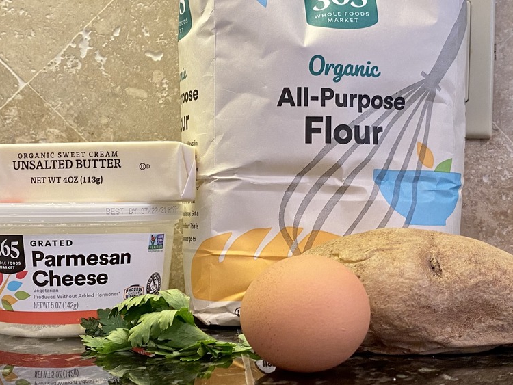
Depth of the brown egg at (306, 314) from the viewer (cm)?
37.3 centimeters

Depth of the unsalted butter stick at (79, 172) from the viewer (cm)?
46.5 centimeters

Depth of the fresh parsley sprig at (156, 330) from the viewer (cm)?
41.2 centimeters

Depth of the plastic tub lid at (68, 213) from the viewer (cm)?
45.5 centimeters

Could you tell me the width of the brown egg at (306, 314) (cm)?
5.5 centimeters

